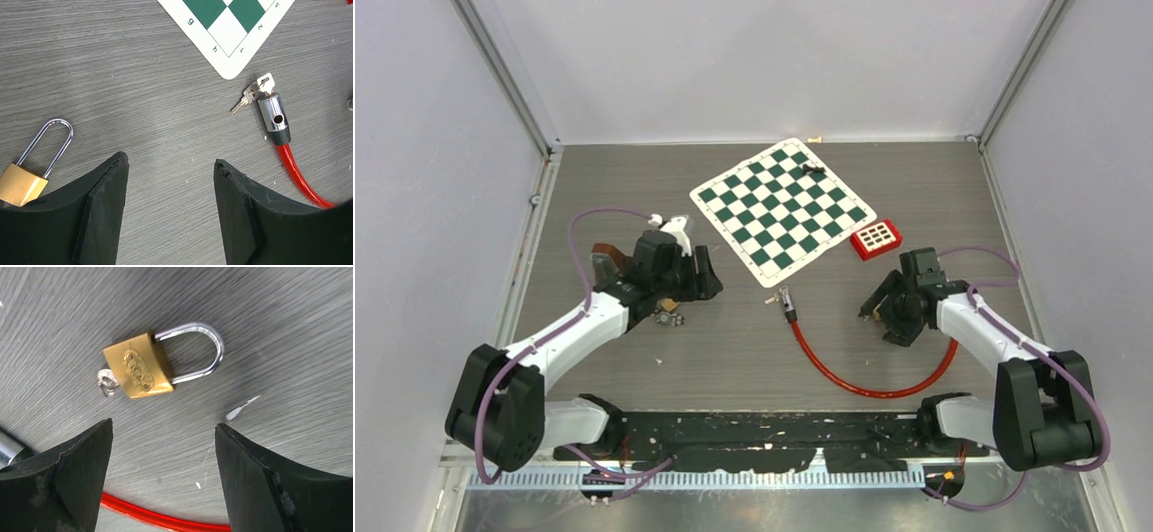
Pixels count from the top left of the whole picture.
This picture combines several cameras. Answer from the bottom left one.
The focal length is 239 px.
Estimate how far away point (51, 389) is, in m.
0.186
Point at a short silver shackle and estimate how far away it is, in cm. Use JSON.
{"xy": [204, 350], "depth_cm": 12.9}
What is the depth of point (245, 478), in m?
0.093
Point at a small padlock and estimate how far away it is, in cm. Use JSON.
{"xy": [143, 371], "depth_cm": 13.4}
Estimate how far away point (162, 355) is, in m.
0.134
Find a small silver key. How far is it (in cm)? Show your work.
Position in the image: (106, 384)
Opposite edges: (101, 370), (113, 394)
Apparent size = √((113 - 101)² + (394 - 370)²) = 27 px
True size ≈ 1.9 cm
Distance from the camera = focal length × true size / apparent size = 239 × 1.9 / 27 = 16.8 cm
